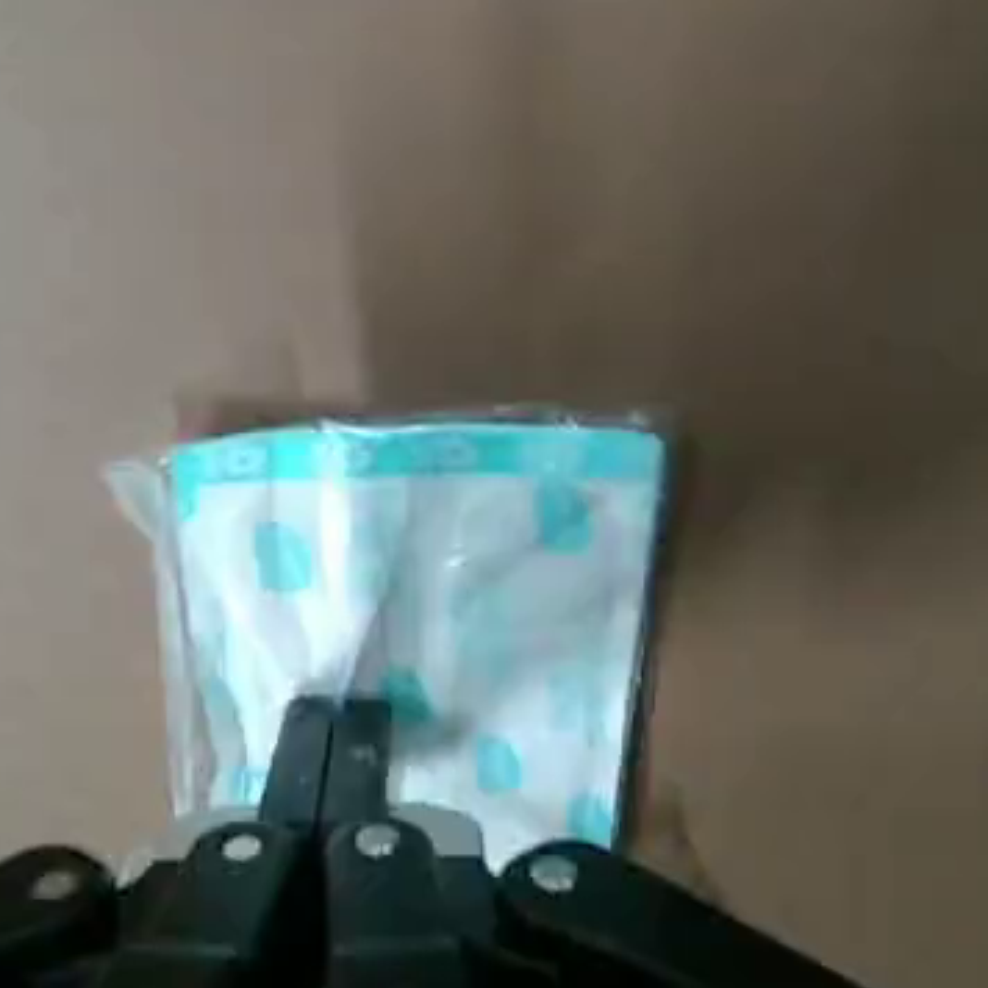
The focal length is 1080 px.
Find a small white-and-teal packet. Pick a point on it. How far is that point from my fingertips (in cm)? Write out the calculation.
Where the fingertips would meet: at (344, 747), depth ≈ 15.6 cm
Small white-and-teal packet: at (445, 567), depth ≈ 14.5 cm
Ahead = object depth - fingertip depth = 14.5 - 15.6 = -1.1 cm
Right of the fingertips ≈ 1.4 cm
Down from the fingertips ≈ -2.8 cm
Total distance = √(ahead² + right² + down²) = √((-1.1)² + 1.4² + (-2.8)²) = 3.3 cm
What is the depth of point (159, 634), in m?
0.153
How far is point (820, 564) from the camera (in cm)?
15.1
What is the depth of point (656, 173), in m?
0.125
